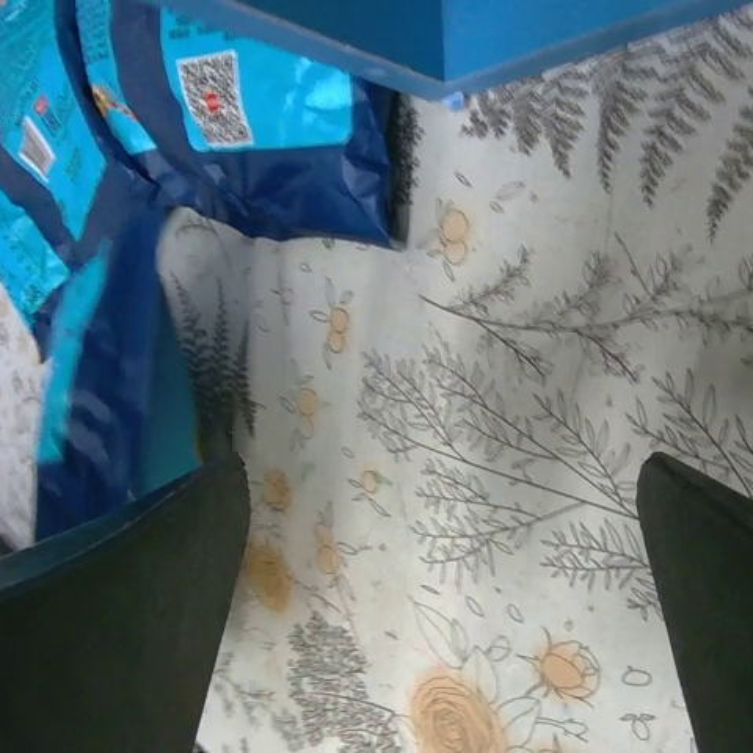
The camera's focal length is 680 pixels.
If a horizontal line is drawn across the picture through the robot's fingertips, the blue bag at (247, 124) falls above it.
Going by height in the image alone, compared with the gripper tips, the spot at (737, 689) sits lower.
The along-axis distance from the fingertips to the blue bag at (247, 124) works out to 12 centimetres.
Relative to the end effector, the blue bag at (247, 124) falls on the left.
